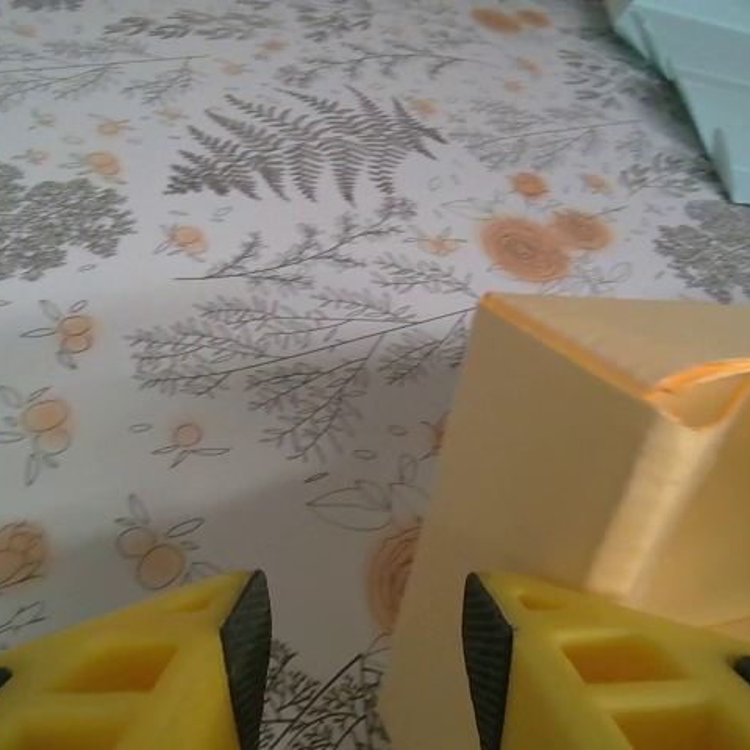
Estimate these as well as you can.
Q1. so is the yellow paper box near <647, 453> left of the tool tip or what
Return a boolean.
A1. False

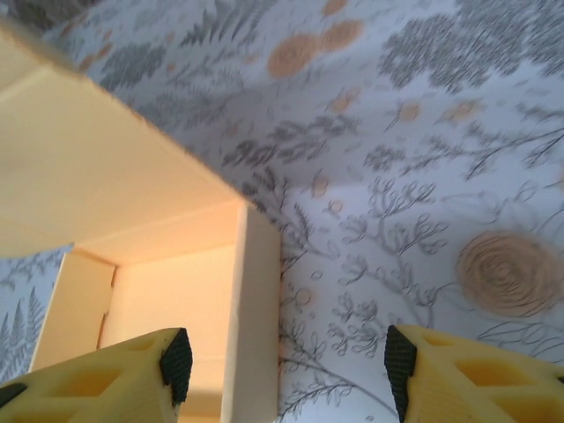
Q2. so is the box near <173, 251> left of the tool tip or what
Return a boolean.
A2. True

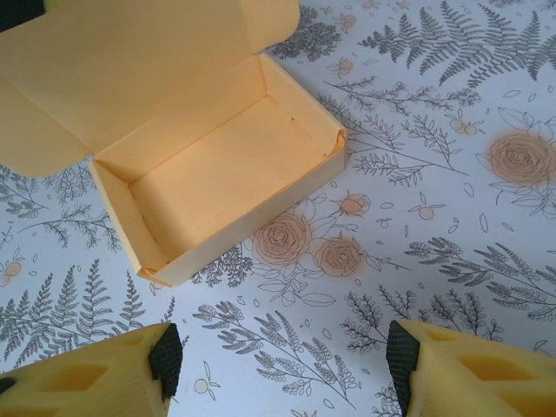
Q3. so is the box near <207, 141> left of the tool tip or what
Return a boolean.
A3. True

